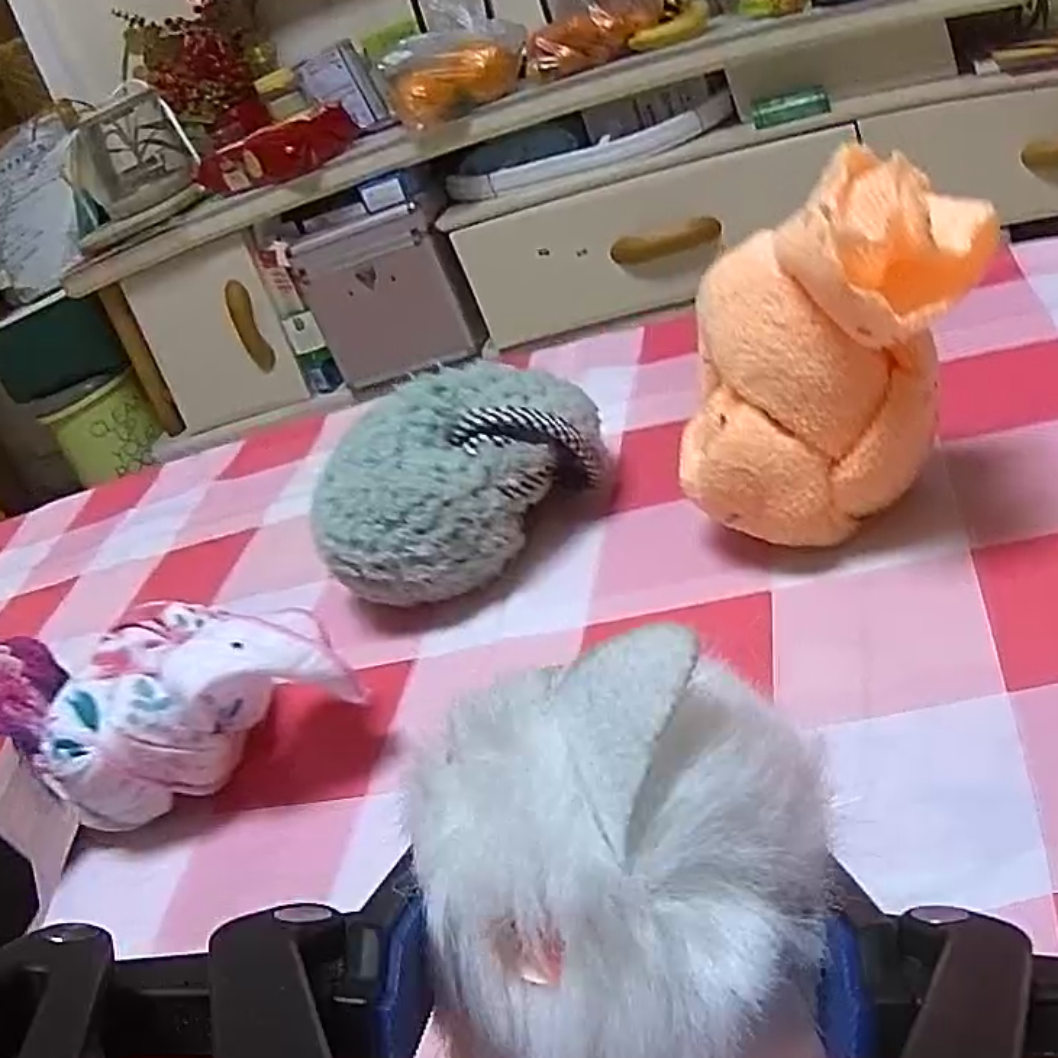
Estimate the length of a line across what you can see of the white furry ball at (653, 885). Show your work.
Actual size ≈ 4.3 cm
Endpoints: (422, 931), (833, 850)
Apparent size = √((833 - 422)² + (931 - 850)²) = 419 px
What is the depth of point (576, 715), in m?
0.106
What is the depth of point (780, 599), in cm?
27.1
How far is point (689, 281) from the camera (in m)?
1.283
